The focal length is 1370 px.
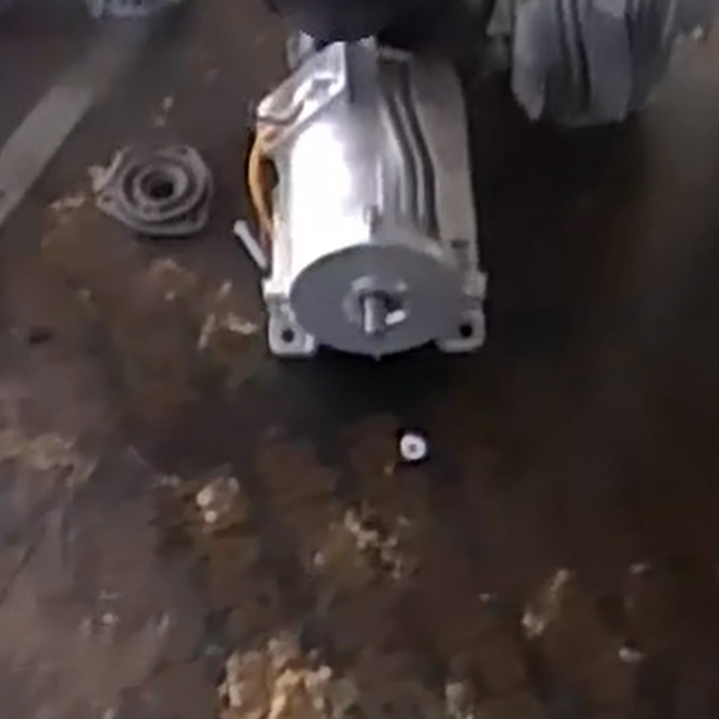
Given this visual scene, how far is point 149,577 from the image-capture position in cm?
69.4

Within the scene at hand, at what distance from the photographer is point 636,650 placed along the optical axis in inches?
25.60

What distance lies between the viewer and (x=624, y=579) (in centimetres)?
67.6

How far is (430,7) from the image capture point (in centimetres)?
71.6

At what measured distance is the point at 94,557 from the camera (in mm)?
702

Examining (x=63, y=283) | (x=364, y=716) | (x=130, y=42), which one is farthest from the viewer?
(x=130, y=42)

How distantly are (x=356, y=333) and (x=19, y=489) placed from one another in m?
0.20

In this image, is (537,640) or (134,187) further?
(134,187)

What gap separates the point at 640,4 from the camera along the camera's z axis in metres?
0.79

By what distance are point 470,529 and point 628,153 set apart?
28.0cm

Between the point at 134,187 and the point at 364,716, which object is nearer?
the point at 364,716

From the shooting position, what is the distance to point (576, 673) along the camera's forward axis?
647 millimetres

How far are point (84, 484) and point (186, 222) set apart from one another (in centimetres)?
17.9

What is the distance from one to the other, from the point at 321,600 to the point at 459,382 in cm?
14.4

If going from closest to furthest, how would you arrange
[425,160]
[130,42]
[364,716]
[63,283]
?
[364,716]
[425,160]
[63,283]
[130,42]

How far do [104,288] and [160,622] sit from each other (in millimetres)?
214

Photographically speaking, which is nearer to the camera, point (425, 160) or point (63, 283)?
point (425, 160)

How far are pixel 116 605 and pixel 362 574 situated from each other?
0.12 m

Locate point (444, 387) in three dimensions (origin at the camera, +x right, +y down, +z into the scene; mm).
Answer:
(46, 15, 738)

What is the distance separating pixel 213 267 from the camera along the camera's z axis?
0.80 m

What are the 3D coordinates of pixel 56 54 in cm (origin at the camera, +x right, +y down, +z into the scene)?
(-19.8, -19.8, 91.9)

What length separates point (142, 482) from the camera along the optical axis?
2.377 feet

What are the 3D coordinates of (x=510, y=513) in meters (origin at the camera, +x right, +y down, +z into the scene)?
(0.078, 0.080, 0.701)
